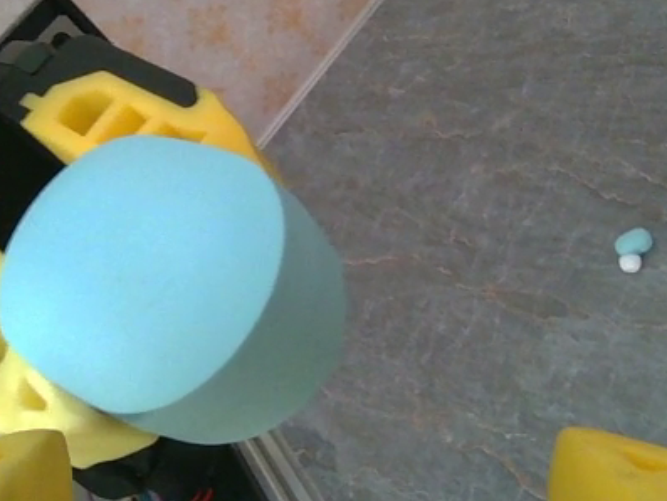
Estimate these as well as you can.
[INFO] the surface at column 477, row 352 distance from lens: 17.6 in
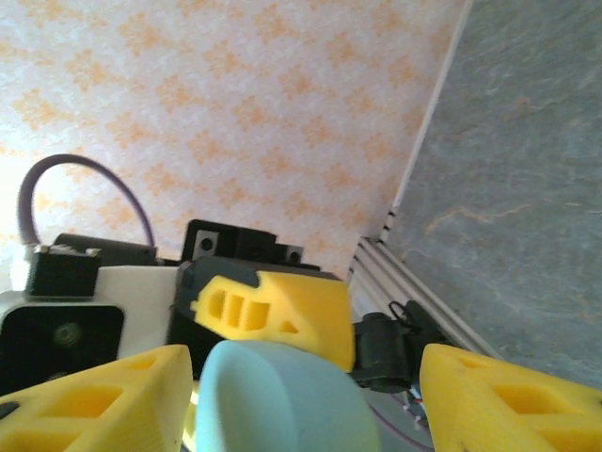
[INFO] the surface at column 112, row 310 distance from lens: 5.7 in
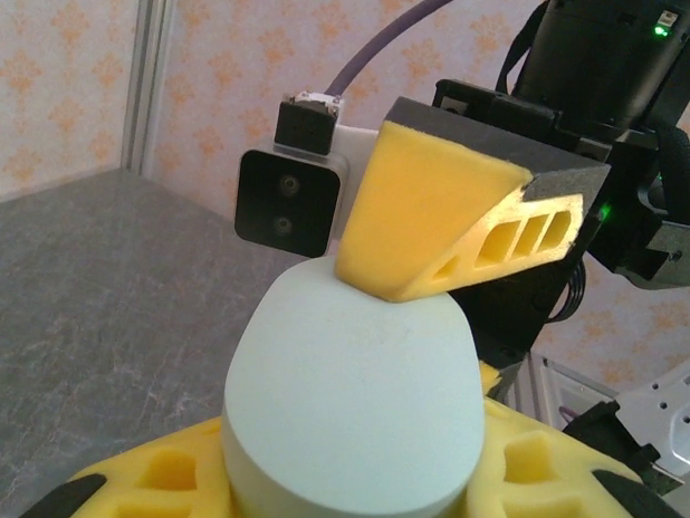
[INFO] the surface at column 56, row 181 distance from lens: 25.7 in
